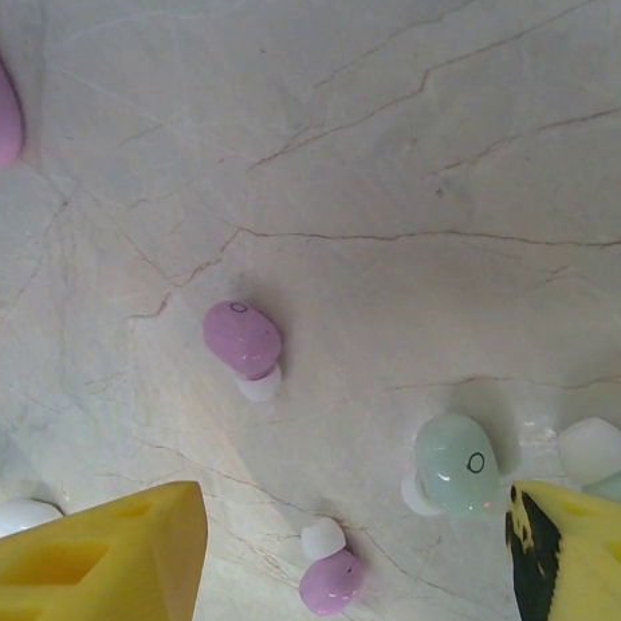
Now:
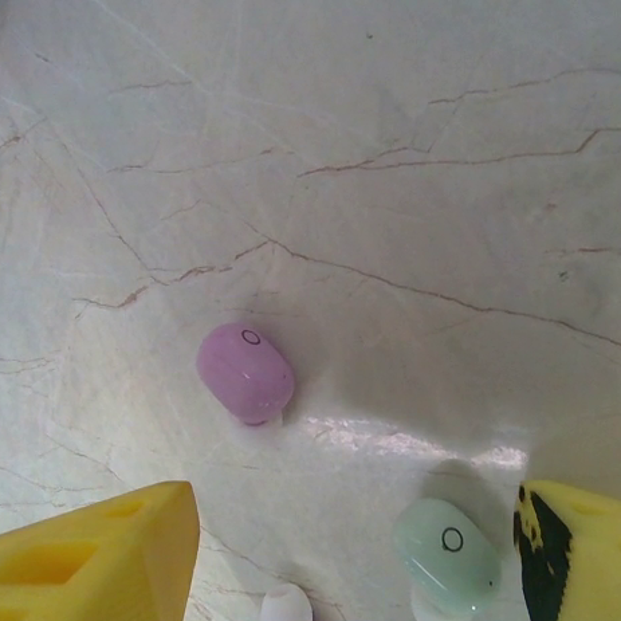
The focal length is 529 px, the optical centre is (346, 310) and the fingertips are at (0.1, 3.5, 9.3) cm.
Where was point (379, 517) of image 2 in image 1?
[372, 439]
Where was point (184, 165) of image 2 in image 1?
[172, 189]
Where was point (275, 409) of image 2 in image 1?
[268, 361]
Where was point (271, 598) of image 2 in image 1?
[306, 529]
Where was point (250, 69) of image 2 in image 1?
[195, 102]
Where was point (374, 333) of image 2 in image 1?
[326, 280]
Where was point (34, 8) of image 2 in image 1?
[57, 104]
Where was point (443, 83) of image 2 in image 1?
[318, 70]
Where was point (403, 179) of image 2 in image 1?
[312, 152]
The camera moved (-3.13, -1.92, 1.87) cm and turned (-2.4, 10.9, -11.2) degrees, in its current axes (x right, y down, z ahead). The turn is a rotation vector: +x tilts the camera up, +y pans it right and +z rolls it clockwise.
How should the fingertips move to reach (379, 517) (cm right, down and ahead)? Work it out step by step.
In image 1: (372, 439)
Lens distortion: small
Without the rotation = (372, 439) rotated by (2.4, -10.9, 11.2) degrees = (248, 410)
Shift in x = 248 - 379 = -131 px
Pixels from centre = 248 - 346 = -98 px
Depth = (focal length · move right - pixels from centre · move ahead) / shift = (529 · (-3.13) - (-98) · 1.87) / (-131) = (-1655.77 - (-183.26)) / (-131) = -1472.51 / (-131) = 11.2 cm
Right of the camera = (x - centre x) · depth / focal length = (379 - 346) · 11.2 / 529 = 0.7 cm
Down from the camera = (y - centre y) · depth / focal length = (517 - 310) · 11.2 / 529 = 4.4 cm
From the fingertips = (right, down, depth) - fingertips = (0.7, 4.4, 11.2) - (0.1, 3.5, 9.3) = (0.6, 0.9, 1.9) cm
Between the fingers? maybe
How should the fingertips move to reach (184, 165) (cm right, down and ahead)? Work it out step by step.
In image 1: (172, 189)
Lens distortion: small
Without the rotation = (172, 189) rotated by (2.4, -10.9, 11.2) degrees = (82, 109)
Shift in x = 82 - 184 = -102 px
Pixels from centre = 82 - 346 = -264 px
Depth = (focal length · move right - pixels from centre · move ahead) / shift = (529 · (-3.13) - (-264) · 1.87) / (-102) = (-1655.77 - (-493.68)) / (-102) = -1162.09 / (-102) = 11.4 cm
Right of the camera = (x - centre x) · depth / focal length = (184 - 346) · 11.4 / 529 = -3.5 cm
Down from the camera = (y - centre y) · depth / focal length = (165 - 310) · 11.4 / 529 = -3.1 cm
From the fingertips = (right, down, depth) - fingertips = (-3.5, -3.1, 11.4) - (0.1, 3.5, 9.3) = (-3.6, -6.6, 2.1) cm
Between the fingers? no
